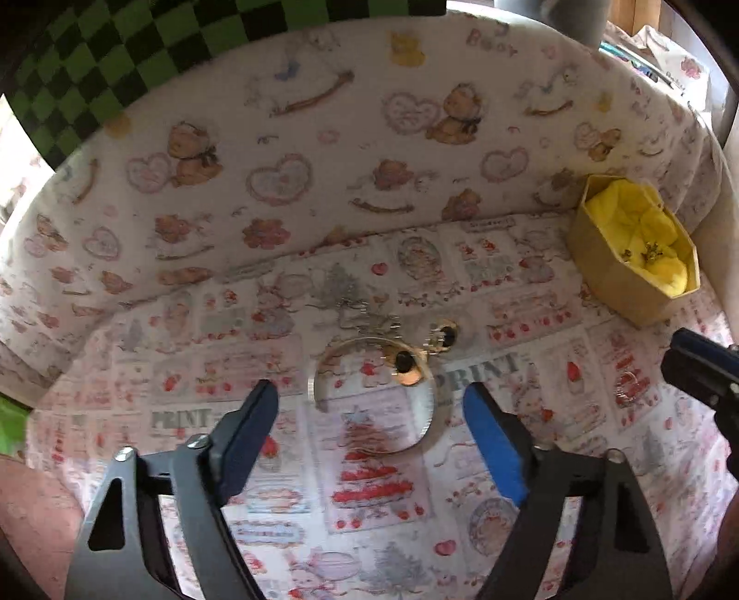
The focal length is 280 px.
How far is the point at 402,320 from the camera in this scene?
0.16 meters

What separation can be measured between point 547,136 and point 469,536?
23.1cm

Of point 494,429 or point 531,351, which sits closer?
point 494,429

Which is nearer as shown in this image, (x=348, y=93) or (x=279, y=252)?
(x=348, y=93)

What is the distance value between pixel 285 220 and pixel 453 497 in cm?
18.0

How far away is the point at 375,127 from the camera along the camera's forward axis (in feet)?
0.39

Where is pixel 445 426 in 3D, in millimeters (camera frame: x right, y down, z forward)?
(40, 60, 132)

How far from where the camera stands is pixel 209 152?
105mm

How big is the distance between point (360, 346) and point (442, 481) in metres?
0.09

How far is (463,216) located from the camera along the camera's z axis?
0.19m

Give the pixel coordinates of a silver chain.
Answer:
[360, 314]

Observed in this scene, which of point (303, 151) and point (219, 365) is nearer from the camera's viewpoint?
point (303, 151)

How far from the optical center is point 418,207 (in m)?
0.17

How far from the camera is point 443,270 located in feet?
0.57

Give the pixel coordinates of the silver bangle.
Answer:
[374,397]

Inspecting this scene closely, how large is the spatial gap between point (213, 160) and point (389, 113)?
0.289 ft

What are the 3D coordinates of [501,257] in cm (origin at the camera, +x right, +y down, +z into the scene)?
(8.9, -3.4, 17.3)

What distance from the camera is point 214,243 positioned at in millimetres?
159

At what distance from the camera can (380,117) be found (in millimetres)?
113
